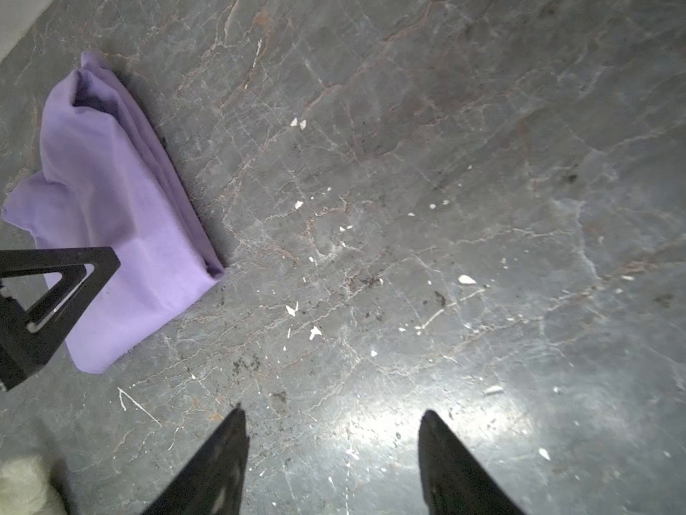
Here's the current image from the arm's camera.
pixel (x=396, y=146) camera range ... 7.2 inches
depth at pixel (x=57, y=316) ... 6.3 inches
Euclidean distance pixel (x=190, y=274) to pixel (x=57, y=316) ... 3.3 inches
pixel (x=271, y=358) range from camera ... 9.2 inches
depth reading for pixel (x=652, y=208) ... 5.8 inches
